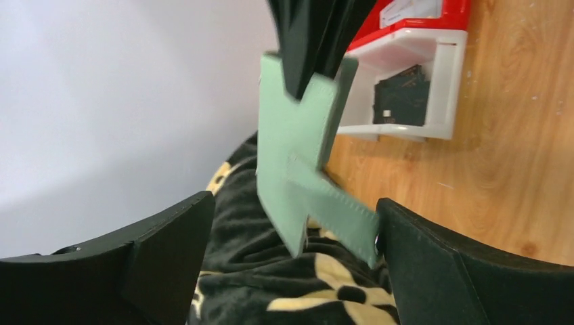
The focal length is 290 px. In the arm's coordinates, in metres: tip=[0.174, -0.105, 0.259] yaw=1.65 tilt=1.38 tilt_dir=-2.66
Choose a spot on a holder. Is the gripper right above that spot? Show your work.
Holder: pixel (298, 156)
Where the gripper would land: (315, 203)
Gap right in the picture ≈ -0.006 m
Gap up in the picture ≈ 0.027 m
Picture right, in the arm's axes = (cos(yaw), sin(yaw)) = (cos(1.65), sin(1.65)) = (-0.079, 0.997)
Picture up, in the arm's axes = (-sin(yaw), cos(yaw)) = (-0.997, -0.079)
Move = gap right × picture right + gap up × picture up = -0.006 × (-0.079, 0.997) + 0.027 × (-0.997, -0.079) = (-0.026, -0.008) m
New position = tip + move = (0.174, -0.105) + (-0.026, -0.008) = (0.148, -0.113) m
Length of the move = √((-0.026)² + (-0.008)²) = 0.027 m
Lined up (within 0.02 m)? 0.027 ≥ 0.02, so no
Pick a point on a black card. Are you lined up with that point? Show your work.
Black card: pixel (401, 95)
Where the gripper would land: (315, 203)
Gap right in the picture ≈ -0.121 m (measured parallel to the ground, though from here the point appears right of the landing spot)
Gap up in the picture ≈ 0.172 m
Picture right, in the arm's axes = (cos(yaw), sin(yaw)) = (cos(1.65), sin(1.65)) = (-0.079, 0.997)
Picture up, in the arm's axes = (-sin(yaw), cos(yaw)) = (-0.997, -0.079)
Move = gap right × picture right + gap up × picture up = -0.121 × (-0.079, 0.997) + 0.172 × (-0.997, -0.079) = (-0.162, -0.134) m
New position = tip + move = (0.174, -0.105) + (-0.162, -0.134) = (0.012, -0.239) m
Length of the move = √((-0.162)² + (-0.134)²) = 0.210 m
Lined up (within 0.02 m)? 0.210 ≥ 0.02, so no
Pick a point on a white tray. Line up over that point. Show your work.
White tray: pixel (443, 89)
Where the gripper would land: (315, 203)
Gap right in the picture ≈ -0.052 m (measured parallel to the ground, though from here the point appears right of the landing spot)
Gap up in the picture ≈ 0.146 m
Picture right, in the arm's axes = (cos(yaw), sin(yaw)) = (cos(1.65), sin(1.65)) = (-0.079, 0.997)
Picture up, in the arm's axes = (-sin(yaw), cos(yaw)) = (-0.997, -0.079)
Move = gap right × picture right + gap up × picture up = -0.052 × (-0.079, 0.997) + 0.146 × (-0.997, -0.079) = (-0.141, -0.063) m
New position = tip + move = (0.174, -0.105) + (-0.141, -0.063) = (0.033, -0.168) m
Length of the move = √((-0.141)² + (-0.063)²) = 0.154 m
Lined up already (within 0.02 m)? 0.154 ≥ 0.02, so no
